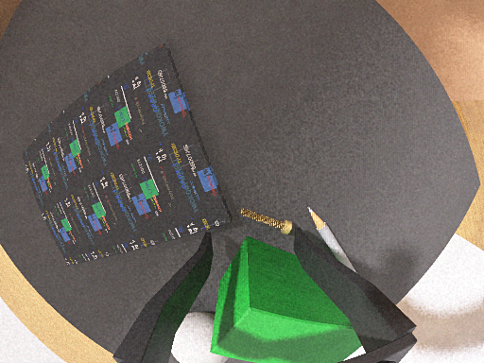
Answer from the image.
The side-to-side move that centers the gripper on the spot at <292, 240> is 3.5 cm right.
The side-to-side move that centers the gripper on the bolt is 2.4 cm right.
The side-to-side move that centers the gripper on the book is 10.2 cm left.
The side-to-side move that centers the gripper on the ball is 5.0 cm left.
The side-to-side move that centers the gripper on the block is 0.8 cm right.
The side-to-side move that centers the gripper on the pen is 6.8 cm right.
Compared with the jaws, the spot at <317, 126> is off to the right.
